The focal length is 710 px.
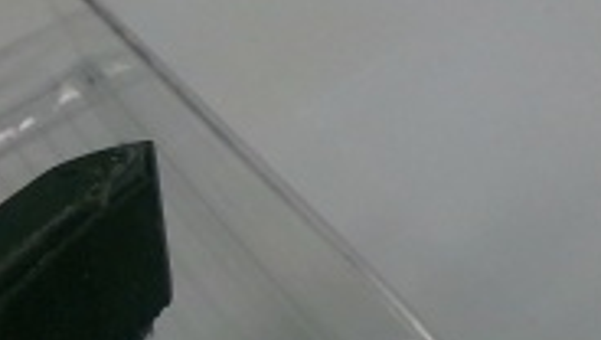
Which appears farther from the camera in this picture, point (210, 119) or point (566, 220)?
point (566, 220)

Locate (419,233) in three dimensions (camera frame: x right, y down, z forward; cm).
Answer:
(4.2, 2.2, 24.5)

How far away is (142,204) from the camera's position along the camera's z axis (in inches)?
3.37

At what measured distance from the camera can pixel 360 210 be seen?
257mm

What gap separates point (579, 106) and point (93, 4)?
0.175m

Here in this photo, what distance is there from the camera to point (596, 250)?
224 millimetres

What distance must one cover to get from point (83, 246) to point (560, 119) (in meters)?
0.222

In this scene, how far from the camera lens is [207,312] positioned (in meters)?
0.245

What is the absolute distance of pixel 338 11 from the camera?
0.332 m

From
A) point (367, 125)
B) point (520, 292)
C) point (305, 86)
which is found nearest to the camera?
point (520, 292)

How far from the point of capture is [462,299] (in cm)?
22.6

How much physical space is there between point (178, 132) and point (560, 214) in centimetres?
15.5

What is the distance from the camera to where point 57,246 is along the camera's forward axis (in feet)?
0.241

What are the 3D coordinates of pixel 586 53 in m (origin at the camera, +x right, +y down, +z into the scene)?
(0.119, -0.048, 0.279)

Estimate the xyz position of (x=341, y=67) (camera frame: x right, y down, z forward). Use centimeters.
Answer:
(1.8, -4.4, 30.6)

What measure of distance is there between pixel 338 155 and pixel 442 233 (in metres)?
0.055

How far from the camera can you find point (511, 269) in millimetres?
227

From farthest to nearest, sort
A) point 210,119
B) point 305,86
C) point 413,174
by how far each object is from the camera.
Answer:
point 305,86 > point 413,174 > point 210,119

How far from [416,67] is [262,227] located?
95 millimetres

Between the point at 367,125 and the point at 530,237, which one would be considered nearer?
the point at 530,237

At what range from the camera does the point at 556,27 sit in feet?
0.959

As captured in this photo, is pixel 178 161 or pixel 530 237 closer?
pixel 530 237

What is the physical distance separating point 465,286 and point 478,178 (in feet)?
0.145
